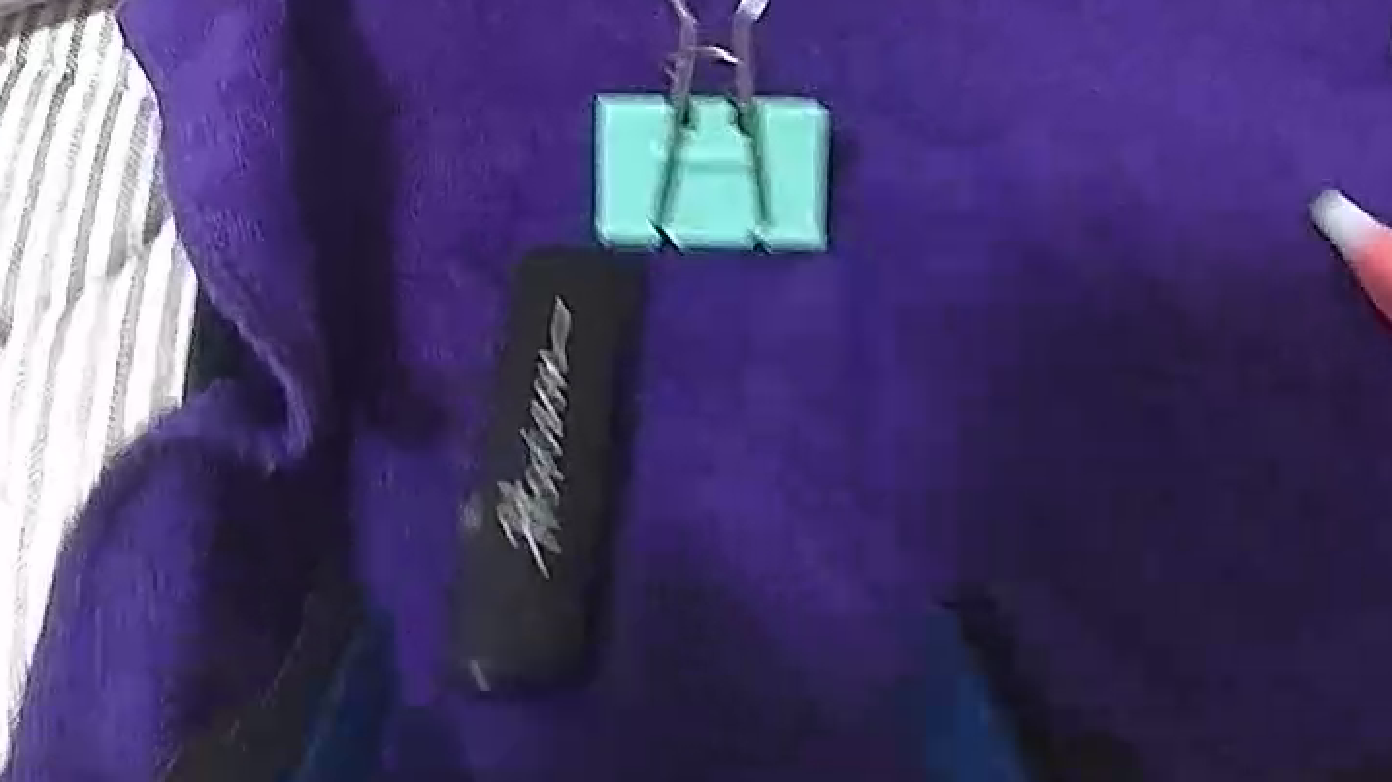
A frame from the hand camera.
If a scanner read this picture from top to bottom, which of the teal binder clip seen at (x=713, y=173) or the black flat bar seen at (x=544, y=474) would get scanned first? the teal binder clip
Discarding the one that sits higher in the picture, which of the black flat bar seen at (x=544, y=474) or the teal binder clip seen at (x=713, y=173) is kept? the black flat bar
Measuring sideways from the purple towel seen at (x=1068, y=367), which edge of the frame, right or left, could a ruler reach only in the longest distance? left
